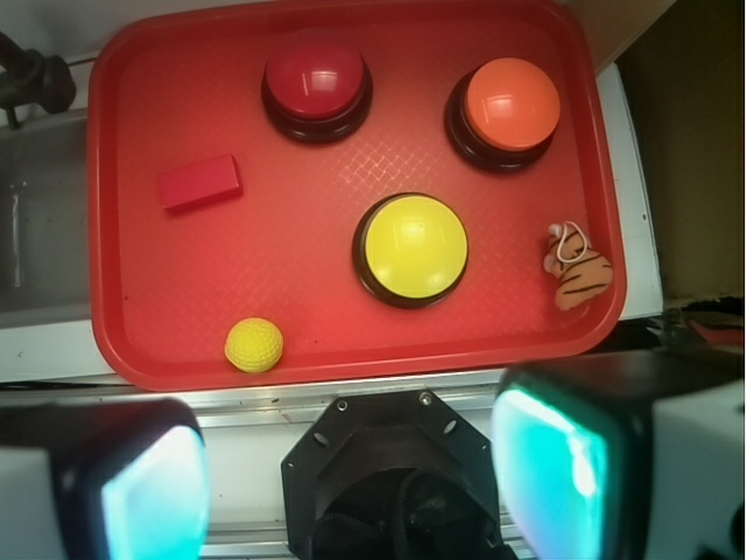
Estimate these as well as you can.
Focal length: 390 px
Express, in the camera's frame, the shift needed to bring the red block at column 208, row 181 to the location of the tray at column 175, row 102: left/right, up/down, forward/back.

3.3 cm to the left / 6.8 cm up / 1.4 cm forward

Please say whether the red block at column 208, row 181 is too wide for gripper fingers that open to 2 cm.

Yes

